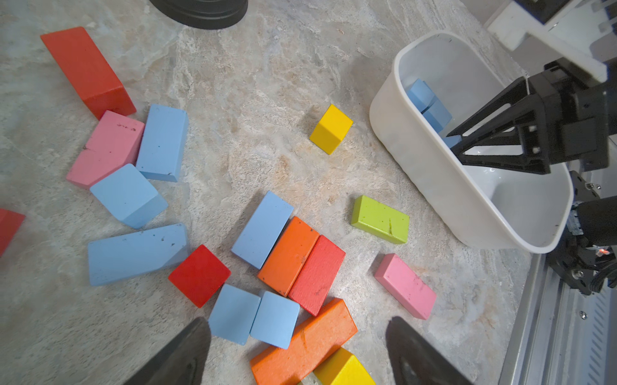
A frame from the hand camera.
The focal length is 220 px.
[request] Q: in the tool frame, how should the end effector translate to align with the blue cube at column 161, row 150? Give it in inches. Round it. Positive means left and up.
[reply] [4, 2]
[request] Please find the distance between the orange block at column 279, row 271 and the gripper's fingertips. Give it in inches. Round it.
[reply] 3
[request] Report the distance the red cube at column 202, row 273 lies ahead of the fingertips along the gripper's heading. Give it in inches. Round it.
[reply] 2
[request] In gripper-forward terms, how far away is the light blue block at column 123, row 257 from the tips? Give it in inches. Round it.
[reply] 2
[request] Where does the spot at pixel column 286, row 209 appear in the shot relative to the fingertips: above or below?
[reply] above
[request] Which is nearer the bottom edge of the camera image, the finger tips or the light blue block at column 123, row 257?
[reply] the finger tips
